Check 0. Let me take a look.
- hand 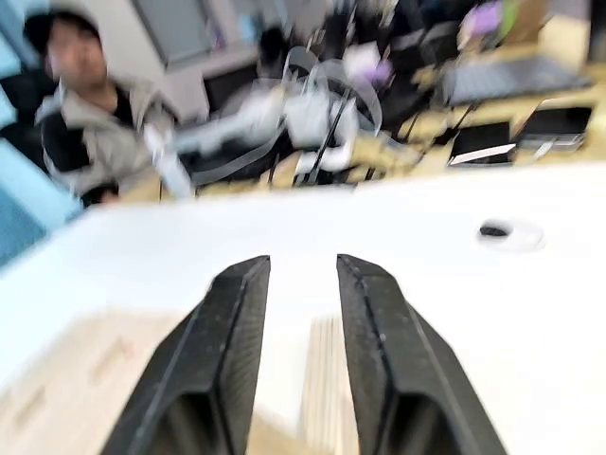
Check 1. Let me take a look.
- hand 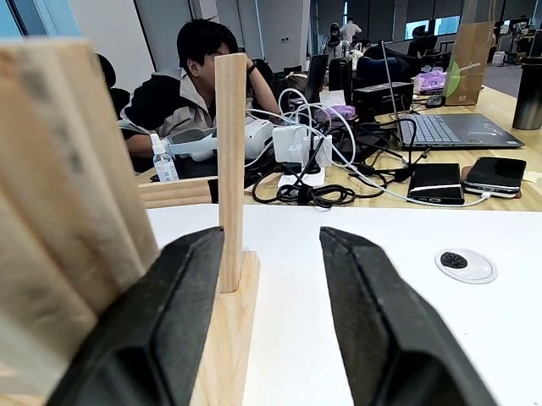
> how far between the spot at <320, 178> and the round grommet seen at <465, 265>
28.3cm.
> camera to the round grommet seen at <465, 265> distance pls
29.4cm.
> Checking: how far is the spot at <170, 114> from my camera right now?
97.9cm.
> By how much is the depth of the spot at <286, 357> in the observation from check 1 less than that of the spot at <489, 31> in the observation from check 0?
86.5cm.
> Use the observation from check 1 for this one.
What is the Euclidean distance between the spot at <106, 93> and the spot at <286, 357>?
23.5cm.
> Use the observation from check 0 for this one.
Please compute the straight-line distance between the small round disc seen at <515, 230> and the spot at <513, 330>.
11.4cm.
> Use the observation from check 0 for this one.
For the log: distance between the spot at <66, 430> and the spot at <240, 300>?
23.9cm.
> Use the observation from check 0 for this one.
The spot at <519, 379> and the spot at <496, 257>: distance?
11.0cm.
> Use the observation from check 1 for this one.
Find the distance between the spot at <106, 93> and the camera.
6.4cm.
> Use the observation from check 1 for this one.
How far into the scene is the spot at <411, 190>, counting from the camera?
46.1cm.
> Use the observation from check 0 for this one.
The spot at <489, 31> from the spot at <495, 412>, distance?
143.5cm.
